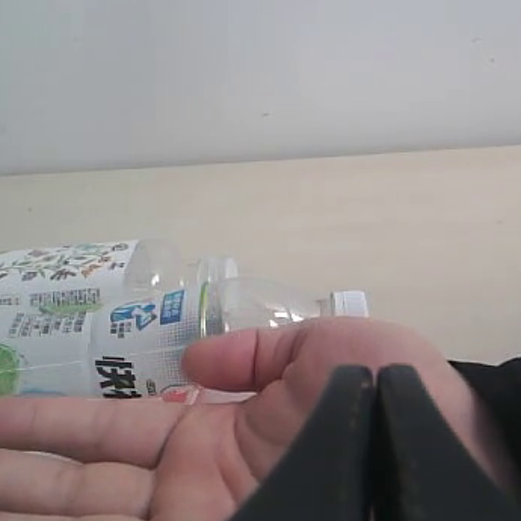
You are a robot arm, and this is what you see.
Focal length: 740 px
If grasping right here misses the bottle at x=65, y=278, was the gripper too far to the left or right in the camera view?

right

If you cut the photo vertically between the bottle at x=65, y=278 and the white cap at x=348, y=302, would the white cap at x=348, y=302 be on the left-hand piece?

no

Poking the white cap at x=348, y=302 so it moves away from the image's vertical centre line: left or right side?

left

